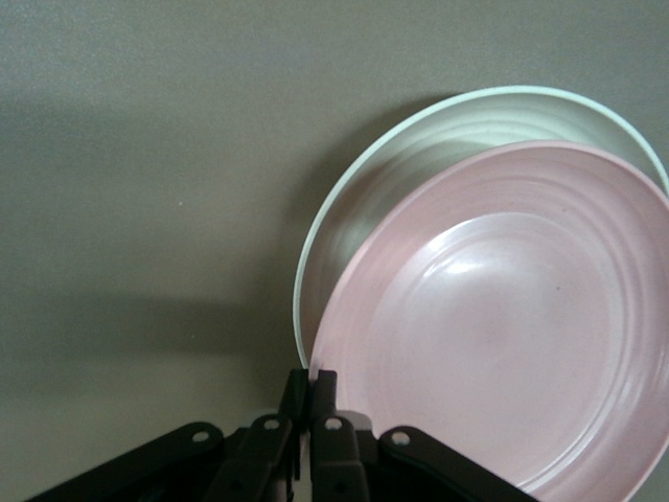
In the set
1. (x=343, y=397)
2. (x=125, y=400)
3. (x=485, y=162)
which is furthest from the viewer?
(x=125, y=400)

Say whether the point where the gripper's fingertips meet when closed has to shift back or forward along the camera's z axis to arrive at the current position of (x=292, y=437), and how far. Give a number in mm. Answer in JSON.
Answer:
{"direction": "back", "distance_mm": 43}

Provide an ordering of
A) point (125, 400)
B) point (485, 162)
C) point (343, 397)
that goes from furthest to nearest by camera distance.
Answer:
1. point (125, 400)
2. point (343, 397)
3. point (485, 162)

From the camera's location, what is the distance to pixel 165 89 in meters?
0.17

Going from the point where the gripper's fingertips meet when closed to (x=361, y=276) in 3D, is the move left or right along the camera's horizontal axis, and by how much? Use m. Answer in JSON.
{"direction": "right", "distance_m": 0.020}

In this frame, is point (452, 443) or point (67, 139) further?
point (452, 443)

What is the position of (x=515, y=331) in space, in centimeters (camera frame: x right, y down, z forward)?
(8.5, 3.6, 19.2)

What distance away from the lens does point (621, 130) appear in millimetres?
183

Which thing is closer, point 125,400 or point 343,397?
point 343,397

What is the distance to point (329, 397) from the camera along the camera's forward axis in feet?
0.46

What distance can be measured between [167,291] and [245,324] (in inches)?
1.62

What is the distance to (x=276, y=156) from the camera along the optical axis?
0.607 feet

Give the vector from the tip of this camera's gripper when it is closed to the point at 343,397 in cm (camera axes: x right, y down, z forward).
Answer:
(1.3, 0.0, 1.3)

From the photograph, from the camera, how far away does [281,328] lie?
0.21 meters

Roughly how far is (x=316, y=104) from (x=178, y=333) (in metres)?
0.13

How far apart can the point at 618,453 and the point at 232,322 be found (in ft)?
0.66

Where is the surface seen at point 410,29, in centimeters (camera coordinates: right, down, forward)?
(3.2, -9.9, 17.6)

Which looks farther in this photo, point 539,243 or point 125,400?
point 125,400

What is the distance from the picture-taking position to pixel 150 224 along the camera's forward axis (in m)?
0.19

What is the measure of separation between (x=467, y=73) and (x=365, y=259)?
0.10m

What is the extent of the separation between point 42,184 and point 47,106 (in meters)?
0.03

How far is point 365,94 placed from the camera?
0.18 metres

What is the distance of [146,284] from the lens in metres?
0.20

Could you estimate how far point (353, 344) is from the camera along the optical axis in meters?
0.18

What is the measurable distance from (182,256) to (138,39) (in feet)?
0.31

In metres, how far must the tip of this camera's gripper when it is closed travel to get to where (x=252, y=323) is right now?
0.06

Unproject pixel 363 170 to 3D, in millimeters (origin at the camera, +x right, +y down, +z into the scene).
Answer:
(12, -38, 184)
